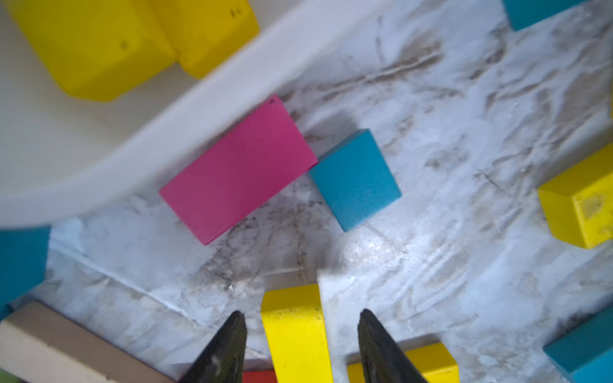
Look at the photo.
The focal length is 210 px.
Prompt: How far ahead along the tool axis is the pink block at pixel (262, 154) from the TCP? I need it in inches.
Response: 0.7 inches

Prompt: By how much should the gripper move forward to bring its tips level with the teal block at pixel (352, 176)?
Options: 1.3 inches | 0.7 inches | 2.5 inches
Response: 0.7 inches

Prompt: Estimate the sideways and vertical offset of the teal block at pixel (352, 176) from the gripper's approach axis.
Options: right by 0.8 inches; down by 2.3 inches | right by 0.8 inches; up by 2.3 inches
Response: right by 0.8 inches; up by 2.3 inches

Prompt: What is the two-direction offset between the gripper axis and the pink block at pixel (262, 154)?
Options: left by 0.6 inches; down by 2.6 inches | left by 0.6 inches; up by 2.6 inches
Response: left by 0.6 inches; up by 2.6 inches

